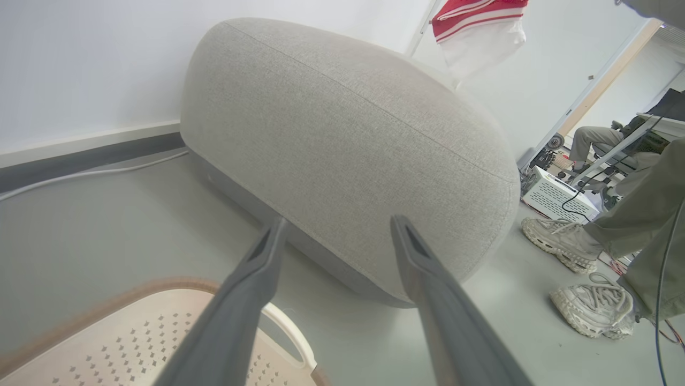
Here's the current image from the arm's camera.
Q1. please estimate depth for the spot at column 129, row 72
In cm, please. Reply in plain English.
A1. 45.7 cm from the camera.

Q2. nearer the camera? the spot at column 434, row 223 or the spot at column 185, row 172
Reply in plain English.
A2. The spot at column 434, row 223 is closer to the camera.

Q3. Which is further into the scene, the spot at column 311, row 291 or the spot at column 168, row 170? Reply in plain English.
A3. The spot at column 168, row 170 is the farther one.

